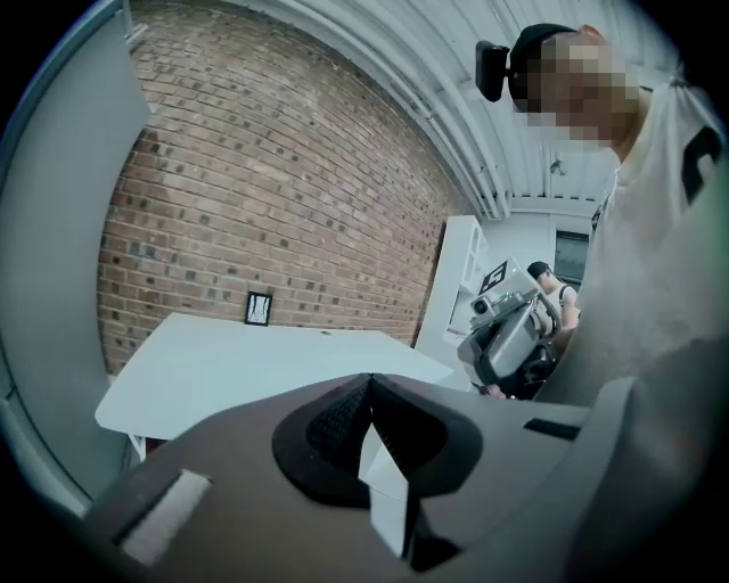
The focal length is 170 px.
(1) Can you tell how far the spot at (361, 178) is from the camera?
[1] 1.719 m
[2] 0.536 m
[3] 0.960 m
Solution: 3
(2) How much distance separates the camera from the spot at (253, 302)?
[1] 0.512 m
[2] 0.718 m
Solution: 2
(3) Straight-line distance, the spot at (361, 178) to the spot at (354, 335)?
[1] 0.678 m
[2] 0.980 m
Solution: 2
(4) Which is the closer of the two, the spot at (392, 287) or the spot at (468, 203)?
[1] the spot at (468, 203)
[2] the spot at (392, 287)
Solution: 2
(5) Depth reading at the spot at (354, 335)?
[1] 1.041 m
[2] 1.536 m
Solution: 1
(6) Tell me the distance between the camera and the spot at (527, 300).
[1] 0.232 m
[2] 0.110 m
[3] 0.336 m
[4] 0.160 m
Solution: 4
